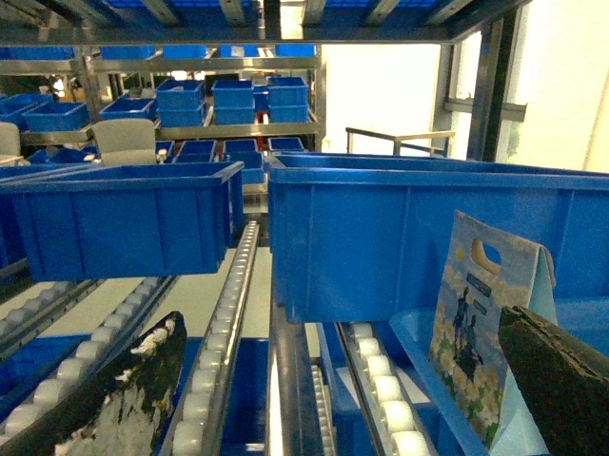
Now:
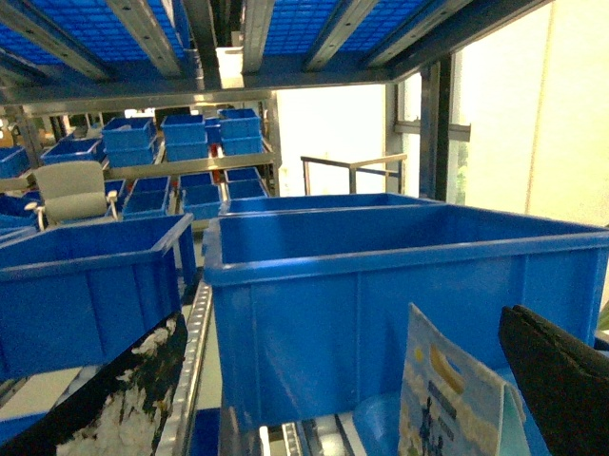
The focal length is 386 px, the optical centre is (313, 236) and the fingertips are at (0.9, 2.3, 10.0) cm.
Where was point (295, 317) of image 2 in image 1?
[347, 223]
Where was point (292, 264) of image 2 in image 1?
[350, 171]
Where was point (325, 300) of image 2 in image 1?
[376, 211]
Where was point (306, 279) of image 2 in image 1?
[361, 188]
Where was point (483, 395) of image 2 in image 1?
[519, 264]
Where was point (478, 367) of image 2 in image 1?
[517, 240]
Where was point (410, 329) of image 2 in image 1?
[454, 234]
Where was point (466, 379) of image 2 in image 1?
[504, 258]
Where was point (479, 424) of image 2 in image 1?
[511, 292]
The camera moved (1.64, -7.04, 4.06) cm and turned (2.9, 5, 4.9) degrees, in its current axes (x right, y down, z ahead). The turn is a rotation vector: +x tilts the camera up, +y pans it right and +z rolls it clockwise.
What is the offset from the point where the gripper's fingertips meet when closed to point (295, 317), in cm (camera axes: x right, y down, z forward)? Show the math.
In image 1: (347, 223)
Lens distortion: small
With the camera's turn undone = (347, 223) rotated by (-2.9, -5, -4.9) degrees = (313, 241)
Shift in y = 241 - 317 = -76 px
Pixels from centre = 241 - 236 = 5 px
Depth = (focal length * move down - pixels from centre * move ahead) / shift = (386 * (-7.04) - 5 * 4.06) / (-76) = (-2717.44 - 20.3) / (-76) = -2737.74 / (-76) = 36.0 cm
Right of the camera = (x - centre x) * depth / focal length = (295 - 313) * 36.0 / 386 = -1.7 cm
Down from the camera = (y - centre y) * depth / focal length = (317 - 236) * 36.0 / 386 = 7.6 cm
Offset = (right, down, depth) - fingertips = (-1.7, 7.6, 36.0) - (0.9, 2.3, 10.0) = (-2.6, 5.3, 26.0) cm
Between the fingers? no
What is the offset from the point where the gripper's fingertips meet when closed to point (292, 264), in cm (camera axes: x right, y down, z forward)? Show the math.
In image 1: (350, 171)
Lens distortion: small
With the camera's turn undone = (350, 171) rotated by (-2.9, -5, -4.9) degrees = (311, 190)
Shift in y = 190 - 264 = -74 px
Pixels from centre = 190 - 236 = -46 px
Depth = (focal length * move down - pixels from centre * move ahead) / shift = (386 * (-7.04) - (-46) * 4.06) / (-74) = (-2717.44 - (-186.76)) / (-74) = -2530.68 / (-74) = 34.2 cm
Right of the camera = (x - centre x) * depth / focal length = (292 - 313) * 34.2 / 386 = -1.9 cm
Down from the camera = (y - centre y) * depth / focal length = (264 - 236) * 34.2 / 386 = 2.5 cm
Offset = (right, down, depth) - fingertips = (-1.9, 2.5, 34.2) - (0.9, 2.3, 10.0) = (-2.8, 0.2, 24.2) cm
Between the fingers? no
